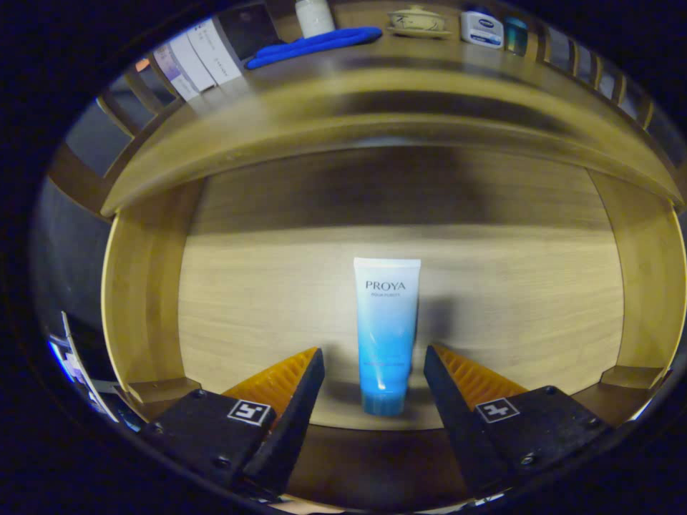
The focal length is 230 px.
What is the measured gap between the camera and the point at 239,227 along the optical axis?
0.20 metres

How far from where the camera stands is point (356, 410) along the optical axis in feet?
0.47

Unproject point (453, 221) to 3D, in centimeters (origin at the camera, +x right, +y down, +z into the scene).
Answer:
(8.3, -3.2, 16.0)

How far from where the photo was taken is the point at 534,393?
5.1 centimetres

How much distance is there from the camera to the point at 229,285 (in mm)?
186

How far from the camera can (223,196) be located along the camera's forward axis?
0.21 m

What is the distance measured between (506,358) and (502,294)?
0.196 ft

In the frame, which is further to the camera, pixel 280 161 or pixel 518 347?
pixel 280 161

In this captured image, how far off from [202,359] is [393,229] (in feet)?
0.75

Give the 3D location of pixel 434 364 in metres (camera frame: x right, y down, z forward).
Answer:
(0.051, 0.072, 0.113)

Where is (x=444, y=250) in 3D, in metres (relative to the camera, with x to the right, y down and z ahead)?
(0.073, -0.006, 0.157)

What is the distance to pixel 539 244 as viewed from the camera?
0.14 meters

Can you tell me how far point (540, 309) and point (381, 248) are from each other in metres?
0.14

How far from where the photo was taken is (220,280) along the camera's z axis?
189 millimetres

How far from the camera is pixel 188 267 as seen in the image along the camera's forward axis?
0.657 feet

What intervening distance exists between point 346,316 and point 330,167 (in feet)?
0.47

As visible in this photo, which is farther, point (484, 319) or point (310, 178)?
point (310, 178)

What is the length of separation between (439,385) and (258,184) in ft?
0.77

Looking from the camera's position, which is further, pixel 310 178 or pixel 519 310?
pixel 310 178

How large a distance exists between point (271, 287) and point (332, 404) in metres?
0.12

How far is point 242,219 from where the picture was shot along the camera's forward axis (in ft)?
0.65
